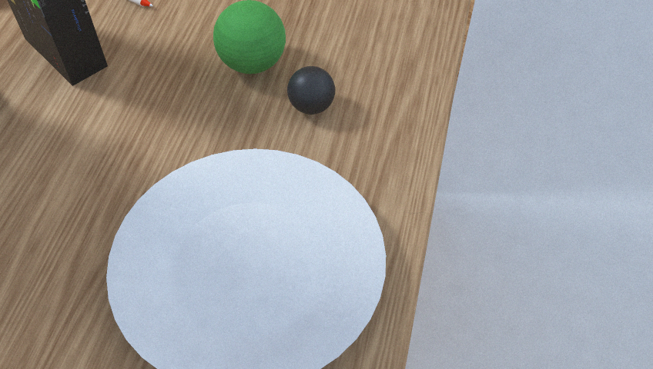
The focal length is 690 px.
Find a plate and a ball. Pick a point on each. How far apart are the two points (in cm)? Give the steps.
Plate: at (246, 264), depth ~ 52.6 cm
Ball: at (249, 37), depth ~ 60.2 cm
Difference across the image ~ 19.1 cm
Depth difference = 60.2 - 52.6 = 7.6 cm
Total distance = sqrt(difference across the image**2 + depth difference**2) = sqrt(19.1**2 + 7.6**2) = 20.6 cm
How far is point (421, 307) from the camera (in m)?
1.180
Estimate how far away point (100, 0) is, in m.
0.716
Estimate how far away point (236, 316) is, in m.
0.500
